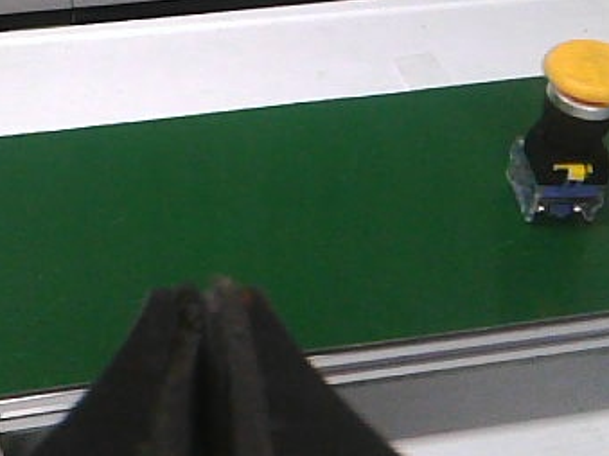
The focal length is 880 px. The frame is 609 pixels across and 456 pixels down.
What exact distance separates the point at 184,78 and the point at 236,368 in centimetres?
50.1

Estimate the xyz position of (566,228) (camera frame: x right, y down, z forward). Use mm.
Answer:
(113, -1, 402)

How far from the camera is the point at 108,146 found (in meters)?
0.422

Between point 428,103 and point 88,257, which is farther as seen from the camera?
point 428,103

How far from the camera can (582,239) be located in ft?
1.302

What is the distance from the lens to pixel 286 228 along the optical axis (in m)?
0.392

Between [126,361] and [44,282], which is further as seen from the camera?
[44,282]

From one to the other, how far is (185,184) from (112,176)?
35 mm

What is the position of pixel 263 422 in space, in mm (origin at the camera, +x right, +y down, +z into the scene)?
(-4, 18, 83)

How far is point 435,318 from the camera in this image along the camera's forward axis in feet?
1.192

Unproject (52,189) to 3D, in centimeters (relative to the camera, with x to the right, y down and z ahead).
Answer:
(-11.6, -1.7, 39.9)

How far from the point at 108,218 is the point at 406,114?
0.162 m

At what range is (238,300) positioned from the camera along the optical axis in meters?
0.108

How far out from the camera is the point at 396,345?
1.164 feet

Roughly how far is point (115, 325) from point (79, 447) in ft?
0.914

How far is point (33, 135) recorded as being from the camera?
0.422 m

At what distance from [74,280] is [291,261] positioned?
0.302 ft

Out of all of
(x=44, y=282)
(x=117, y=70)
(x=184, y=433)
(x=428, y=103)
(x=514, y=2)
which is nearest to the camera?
(x=184, y=433)

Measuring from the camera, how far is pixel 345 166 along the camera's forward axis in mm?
423

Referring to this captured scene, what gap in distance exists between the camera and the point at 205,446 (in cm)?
10.4

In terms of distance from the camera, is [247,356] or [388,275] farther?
[388,275]

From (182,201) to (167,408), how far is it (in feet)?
1.046

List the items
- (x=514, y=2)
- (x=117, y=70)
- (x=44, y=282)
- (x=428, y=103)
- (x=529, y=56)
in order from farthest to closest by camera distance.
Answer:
(x=514, y=2), (x=529, y=56), (x=117, y=70), (x=428, y=103), (x=44, y=282)
